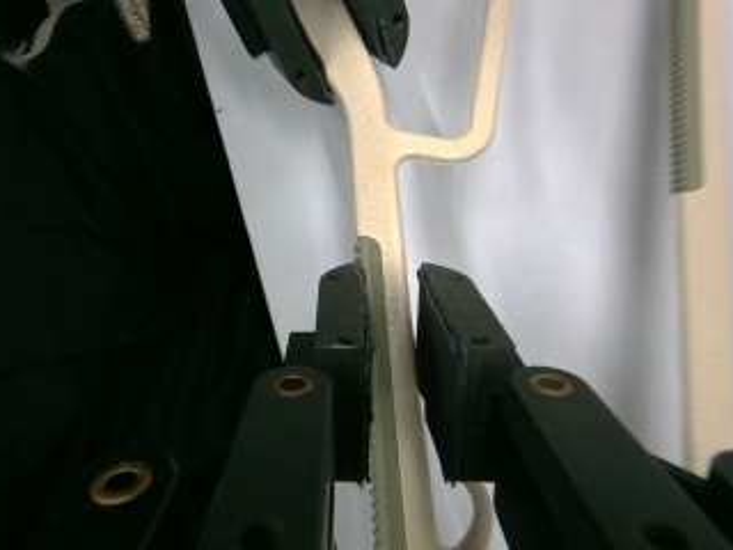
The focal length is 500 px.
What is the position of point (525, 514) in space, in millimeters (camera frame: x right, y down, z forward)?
(20, 31, 64)

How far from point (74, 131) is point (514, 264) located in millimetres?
227

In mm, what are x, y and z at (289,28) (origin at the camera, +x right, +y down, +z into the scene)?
(-18, -56, 113)

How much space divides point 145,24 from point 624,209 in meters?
0.245

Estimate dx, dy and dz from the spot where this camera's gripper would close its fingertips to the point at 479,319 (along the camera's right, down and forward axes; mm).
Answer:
(13, -2, -33)

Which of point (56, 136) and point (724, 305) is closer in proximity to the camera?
point (724, 305)

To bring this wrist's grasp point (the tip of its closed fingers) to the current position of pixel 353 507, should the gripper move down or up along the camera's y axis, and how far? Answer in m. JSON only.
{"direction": "down", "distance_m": 0.044}

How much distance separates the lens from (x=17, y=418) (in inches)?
7.09

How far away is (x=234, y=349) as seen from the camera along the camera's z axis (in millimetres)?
221

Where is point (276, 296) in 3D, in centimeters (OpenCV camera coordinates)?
(-2.6, 0.6, 14.2)

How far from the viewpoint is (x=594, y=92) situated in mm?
148

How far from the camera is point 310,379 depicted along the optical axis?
2.70 inches

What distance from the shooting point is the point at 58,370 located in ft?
0.635

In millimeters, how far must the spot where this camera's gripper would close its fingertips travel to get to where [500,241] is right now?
47

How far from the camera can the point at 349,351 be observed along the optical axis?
0.240 feet

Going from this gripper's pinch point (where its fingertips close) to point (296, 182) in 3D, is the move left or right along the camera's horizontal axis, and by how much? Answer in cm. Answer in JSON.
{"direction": "left", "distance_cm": 2.5}

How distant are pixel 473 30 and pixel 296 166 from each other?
6.9 centimetres

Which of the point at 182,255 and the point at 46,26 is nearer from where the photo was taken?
the point at 182,255

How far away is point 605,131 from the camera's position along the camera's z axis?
0.146 metres

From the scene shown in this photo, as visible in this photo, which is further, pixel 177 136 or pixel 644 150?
pixel 177 136

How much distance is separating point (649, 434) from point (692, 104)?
0.088 m

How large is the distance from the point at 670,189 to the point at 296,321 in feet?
0.348

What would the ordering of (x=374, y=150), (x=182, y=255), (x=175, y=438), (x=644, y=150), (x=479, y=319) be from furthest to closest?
(x=182, y=255) > (x=175, y=438) > (x=644, y=150) > (x=374, y=150) > (x=479, y=319)

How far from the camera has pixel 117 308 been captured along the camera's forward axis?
0.217 metres

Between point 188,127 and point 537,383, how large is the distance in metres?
0.233

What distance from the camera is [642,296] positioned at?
5.34 inches

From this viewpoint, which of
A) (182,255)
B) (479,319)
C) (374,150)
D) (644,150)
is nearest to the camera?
(479,319)
